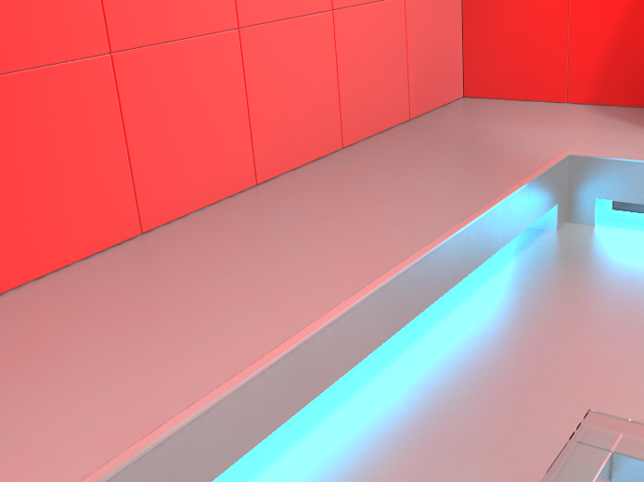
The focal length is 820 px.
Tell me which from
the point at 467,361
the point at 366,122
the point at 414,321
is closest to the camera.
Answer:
the point at 467,361

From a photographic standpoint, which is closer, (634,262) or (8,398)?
(8,398)

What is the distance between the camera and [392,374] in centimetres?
199

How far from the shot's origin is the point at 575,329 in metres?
2.12

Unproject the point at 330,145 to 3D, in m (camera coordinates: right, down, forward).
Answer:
(0.03, -0.35, 3.02)

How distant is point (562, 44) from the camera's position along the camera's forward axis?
347cm

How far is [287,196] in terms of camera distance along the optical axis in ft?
8.47

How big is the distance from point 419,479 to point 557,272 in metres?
1.08

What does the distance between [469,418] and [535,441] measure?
6.4 inches

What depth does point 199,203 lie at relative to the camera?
2.51 m

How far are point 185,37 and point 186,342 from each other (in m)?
1.04

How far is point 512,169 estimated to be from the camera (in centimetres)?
267

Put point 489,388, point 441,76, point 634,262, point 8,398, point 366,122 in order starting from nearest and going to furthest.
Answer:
point 8,398
point 489,388
point 634,262
point 366,122
point 441,76

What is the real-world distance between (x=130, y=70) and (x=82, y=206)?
385 mm

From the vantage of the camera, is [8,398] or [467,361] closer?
[8,398]

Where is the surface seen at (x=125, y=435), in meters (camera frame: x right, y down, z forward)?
(-0.33, 0.32, 1.39)

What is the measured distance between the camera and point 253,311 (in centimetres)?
180

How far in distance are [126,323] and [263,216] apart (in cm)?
70

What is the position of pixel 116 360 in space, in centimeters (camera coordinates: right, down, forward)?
(-40, 24, 164)

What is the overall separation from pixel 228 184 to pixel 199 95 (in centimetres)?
30

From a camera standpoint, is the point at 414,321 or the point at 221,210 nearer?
the point at 414,321

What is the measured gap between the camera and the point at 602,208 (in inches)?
113

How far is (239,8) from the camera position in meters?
2.53
